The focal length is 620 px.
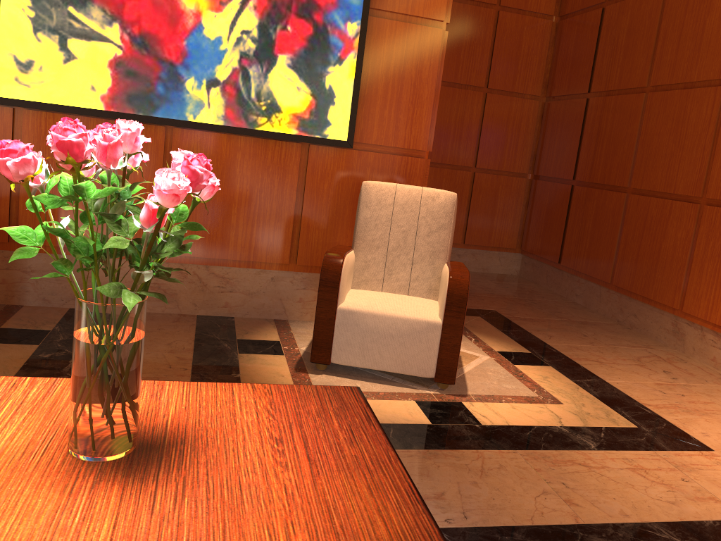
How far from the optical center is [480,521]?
201cm

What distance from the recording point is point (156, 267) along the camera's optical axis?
108 centimetres

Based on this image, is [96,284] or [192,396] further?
[192,396]

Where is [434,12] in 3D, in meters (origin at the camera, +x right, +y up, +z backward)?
(0.45, 1.43, -3.83)

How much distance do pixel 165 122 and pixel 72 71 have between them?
21.3 inches

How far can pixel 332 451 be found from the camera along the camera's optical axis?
1237 mm

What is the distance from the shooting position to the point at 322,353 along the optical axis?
10.3 feet

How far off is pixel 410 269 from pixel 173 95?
1.65 meters

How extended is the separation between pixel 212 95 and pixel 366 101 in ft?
3.02

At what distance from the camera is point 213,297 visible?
3871 millimetres

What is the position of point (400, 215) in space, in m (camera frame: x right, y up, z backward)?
(0.22, 0.17, -3.44)

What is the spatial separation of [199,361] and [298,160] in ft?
4.47

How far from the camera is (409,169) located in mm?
3970

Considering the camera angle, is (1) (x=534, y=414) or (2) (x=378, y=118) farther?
(2) (x=378, y=118)

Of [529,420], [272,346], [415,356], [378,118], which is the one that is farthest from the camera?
[378,118]

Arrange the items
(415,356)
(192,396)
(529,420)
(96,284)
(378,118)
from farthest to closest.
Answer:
1. (378,118)
2. (415,356)
3. (529,420)
4. (192,396)
5. (96,284)

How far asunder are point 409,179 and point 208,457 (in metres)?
3.00

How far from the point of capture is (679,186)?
4.49 metres

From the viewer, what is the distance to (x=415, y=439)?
8.33ft

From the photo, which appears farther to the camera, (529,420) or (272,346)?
(272,346)

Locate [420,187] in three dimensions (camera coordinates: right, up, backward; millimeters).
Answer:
(337, 323, -3490)

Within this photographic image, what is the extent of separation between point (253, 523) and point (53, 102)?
309cm

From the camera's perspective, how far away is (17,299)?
142 inches
